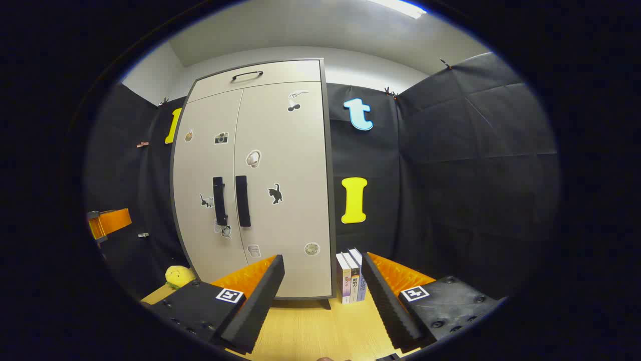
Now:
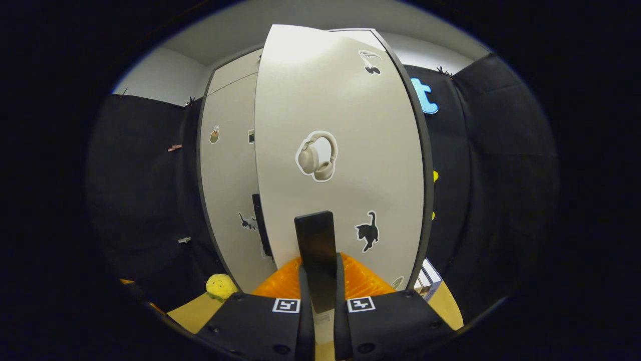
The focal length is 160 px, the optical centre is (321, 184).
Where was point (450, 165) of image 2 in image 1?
[380, 174]
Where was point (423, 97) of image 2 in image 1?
[361, 115]
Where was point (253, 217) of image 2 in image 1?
[211, 197]
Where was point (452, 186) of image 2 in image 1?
[382, 191]
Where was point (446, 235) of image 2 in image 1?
[380, 233]
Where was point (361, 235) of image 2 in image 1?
[277, 197]
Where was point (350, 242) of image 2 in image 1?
[270, 199]
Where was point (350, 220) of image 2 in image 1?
[270, 186]
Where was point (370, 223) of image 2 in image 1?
[282, 191]
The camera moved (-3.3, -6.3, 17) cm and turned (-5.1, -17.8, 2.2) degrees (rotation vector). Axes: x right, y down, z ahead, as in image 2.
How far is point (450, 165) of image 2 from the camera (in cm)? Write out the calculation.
Match in image 1: (380, 174)
Lens distortion: too large to triangulate
Depth by eye ≈ 61.0 cm
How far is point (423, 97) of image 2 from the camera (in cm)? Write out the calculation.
Match in image 1: (361, 115)
Lens distortion: too large to triangulate
Depth by eye ≈ 56.8 cm
